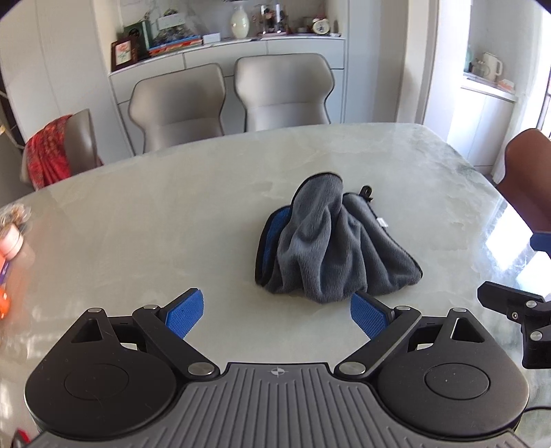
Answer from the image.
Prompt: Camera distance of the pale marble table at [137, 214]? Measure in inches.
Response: about 18.0in

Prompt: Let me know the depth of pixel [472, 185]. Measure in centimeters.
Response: about 47.4cm

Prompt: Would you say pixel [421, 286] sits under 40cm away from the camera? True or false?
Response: true

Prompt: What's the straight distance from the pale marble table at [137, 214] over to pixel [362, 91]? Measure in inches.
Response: about 54.8in

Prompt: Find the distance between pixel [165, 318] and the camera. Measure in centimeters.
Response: about 9.1cm

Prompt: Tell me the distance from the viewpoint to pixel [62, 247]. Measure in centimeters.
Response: about 40.5cm

